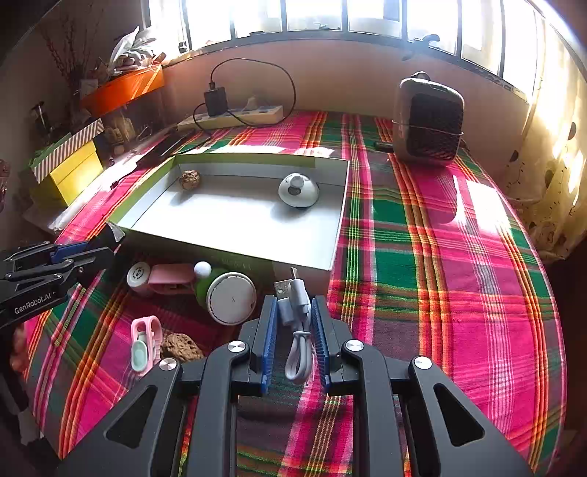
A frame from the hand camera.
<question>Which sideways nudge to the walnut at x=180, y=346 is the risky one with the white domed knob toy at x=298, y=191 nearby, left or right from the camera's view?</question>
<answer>right</answer>
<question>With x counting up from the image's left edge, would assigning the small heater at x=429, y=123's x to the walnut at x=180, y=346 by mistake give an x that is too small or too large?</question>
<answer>too large</answer>
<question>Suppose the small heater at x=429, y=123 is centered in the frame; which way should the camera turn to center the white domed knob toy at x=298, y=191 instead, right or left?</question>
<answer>left</answer>
